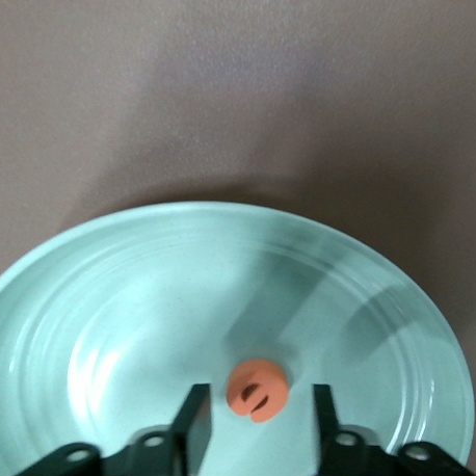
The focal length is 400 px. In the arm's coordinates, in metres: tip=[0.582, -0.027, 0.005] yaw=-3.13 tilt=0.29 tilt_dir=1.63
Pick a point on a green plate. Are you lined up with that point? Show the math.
Green plate: at (142, 303)
Where the gripper would land: (260, 406)
Error right in the image: about -0.042 m
Error up in the image: about 0.046 m
Image right, in the arm's axes = (cos(yaw), sin(yaw)) = (cos(-3.13), sin(-3.13)) = (-1.000, -0.012)
Image up, in the arm's axes = (-sin(yaw), cos(yaw)) = (0.012, -1.000)
Move = error right * image right + error up * image up = -0.042 * (-1.000, -0.012) + 0.046 * (0.012, -1.000) = (0.043, -0.045) m
Target = tip + move = (0.582, -0.027) + (0.043, -0.045) = (0.625, -0.072) m
Distance to move = sqrt(0.043^2 + (-0.045)^2) = 0.062 m
Lined up (within 0.02 m)? 0.062 >= 0.02, so no
